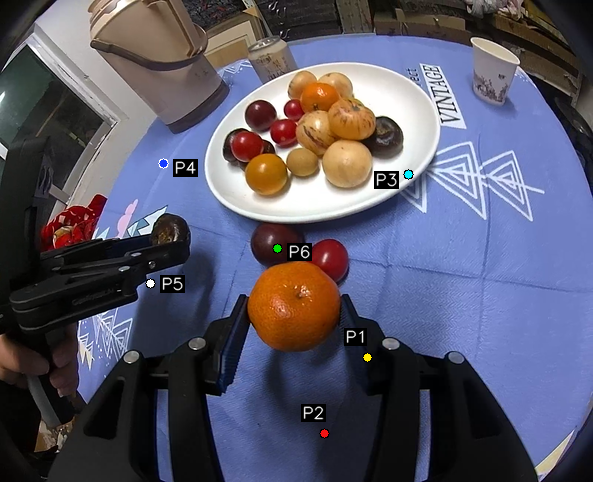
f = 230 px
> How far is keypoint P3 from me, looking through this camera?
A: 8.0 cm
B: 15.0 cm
B
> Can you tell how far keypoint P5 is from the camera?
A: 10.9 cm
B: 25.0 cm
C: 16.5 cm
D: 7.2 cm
B
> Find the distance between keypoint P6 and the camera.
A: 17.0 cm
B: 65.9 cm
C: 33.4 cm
A
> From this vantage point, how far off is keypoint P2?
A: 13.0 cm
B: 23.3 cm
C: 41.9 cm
A
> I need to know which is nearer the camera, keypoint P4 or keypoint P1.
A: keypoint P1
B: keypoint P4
A
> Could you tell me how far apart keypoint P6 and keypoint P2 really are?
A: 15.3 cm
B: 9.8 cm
A
